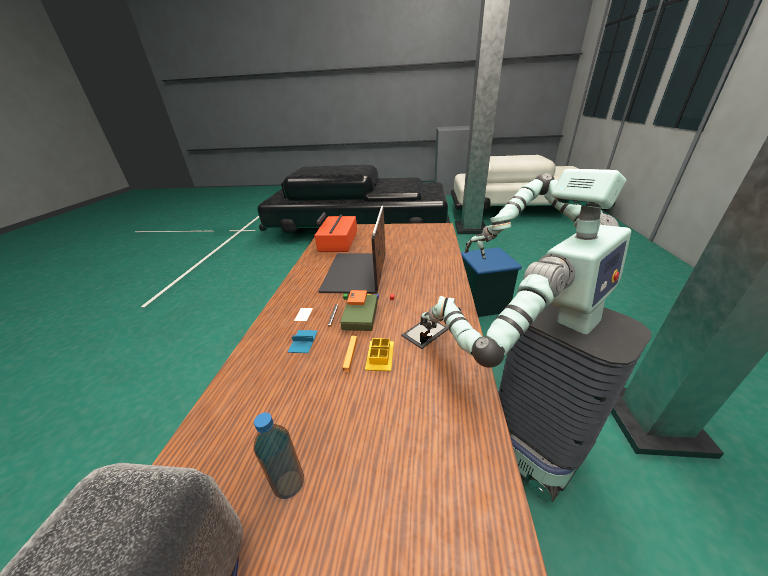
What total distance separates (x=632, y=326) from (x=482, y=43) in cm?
334.4

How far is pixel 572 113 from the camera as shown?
224.48 inches

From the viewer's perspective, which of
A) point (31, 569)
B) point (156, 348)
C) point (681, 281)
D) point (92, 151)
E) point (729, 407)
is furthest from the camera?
point (92, 151)

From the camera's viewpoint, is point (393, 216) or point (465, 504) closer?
point (465, 504)

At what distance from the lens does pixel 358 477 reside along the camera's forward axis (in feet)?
2.760

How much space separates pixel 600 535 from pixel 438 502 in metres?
1.110

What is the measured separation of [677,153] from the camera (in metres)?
3.393

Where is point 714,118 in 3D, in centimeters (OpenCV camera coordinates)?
(320.1, -164.2, 297.5)

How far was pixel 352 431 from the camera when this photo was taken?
958mm

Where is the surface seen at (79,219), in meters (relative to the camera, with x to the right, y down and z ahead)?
(-5.547, -1.248, 5.595)

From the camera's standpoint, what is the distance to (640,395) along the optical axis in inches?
66.82

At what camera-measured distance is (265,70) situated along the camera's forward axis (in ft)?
19.737

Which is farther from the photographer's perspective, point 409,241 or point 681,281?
point 681,281

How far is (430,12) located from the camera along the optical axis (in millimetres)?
5337

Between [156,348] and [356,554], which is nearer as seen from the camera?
[356,554]

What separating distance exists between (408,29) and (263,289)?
543.3cm

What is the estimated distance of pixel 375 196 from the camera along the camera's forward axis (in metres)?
3.790

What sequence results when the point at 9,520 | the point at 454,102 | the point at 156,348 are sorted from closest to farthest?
1. the point at 9,520
2. the point at 156,348
3. the point at 454,102

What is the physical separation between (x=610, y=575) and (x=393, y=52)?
23.352 feet

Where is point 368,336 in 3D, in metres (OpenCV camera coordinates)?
(-0.067, 0.210, 1.332)

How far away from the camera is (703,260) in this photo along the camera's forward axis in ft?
4.374

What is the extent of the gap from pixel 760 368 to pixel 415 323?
249.2 centimetres

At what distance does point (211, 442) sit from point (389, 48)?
268.27 inches
